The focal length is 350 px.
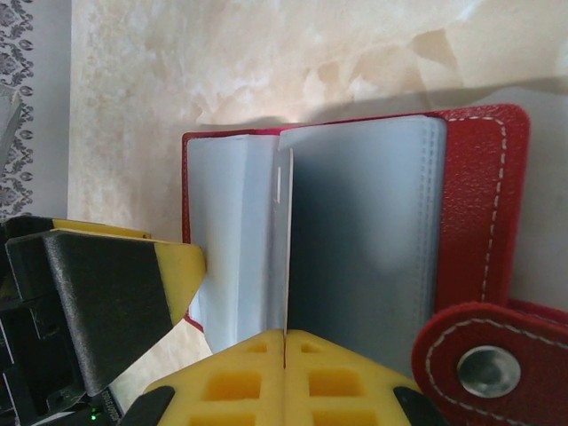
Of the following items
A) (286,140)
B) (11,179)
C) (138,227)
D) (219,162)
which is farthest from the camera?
(11,179)

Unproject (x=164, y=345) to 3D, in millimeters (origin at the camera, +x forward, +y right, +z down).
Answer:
(235, -81, 87)

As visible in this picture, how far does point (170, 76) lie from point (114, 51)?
13.0 cm

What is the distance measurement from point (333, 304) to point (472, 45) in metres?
0.078

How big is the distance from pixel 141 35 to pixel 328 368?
0.891ft

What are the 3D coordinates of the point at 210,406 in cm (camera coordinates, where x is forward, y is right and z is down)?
(5.8, -1.2, 3.2)

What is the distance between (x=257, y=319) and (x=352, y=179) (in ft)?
0.224

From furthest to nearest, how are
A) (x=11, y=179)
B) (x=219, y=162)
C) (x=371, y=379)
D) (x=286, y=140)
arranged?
(x=11, y=179) → (x=219, y=162) → (x=286, y=140) → (x=371, y=379)

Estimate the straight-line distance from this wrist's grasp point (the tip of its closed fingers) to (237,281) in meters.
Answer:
0.050

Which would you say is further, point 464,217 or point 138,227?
point 138,227

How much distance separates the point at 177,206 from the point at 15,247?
0.344 ft

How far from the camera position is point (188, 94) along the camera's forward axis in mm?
199

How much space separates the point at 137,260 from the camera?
0.434ft

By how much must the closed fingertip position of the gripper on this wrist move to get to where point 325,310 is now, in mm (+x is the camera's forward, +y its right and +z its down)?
(14, 12, -7)

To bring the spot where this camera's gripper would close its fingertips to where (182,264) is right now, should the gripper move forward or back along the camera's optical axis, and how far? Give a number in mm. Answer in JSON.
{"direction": "forward", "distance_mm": 54}

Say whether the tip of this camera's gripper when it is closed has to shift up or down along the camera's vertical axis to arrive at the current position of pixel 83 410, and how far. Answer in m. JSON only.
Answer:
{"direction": "down", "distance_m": 0.144}

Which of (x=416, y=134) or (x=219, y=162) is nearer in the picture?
(x=416, y=134)

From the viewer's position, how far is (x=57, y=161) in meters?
0.513

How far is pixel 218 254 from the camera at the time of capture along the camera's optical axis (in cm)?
15.2

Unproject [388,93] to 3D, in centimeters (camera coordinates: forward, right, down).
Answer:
(10.3, 3.1, -3.6)

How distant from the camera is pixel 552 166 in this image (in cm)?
7.4

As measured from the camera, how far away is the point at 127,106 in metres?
0.281

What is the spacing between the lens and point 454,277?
0.261 feet

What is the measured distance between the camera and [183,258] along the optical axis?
0.149 metres

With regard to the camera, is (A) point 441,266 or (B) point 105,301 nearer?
(A) point 441,266

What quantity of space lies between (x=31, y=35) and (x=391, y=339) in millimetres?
598

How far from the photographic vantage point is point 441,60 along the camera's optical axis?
91mm
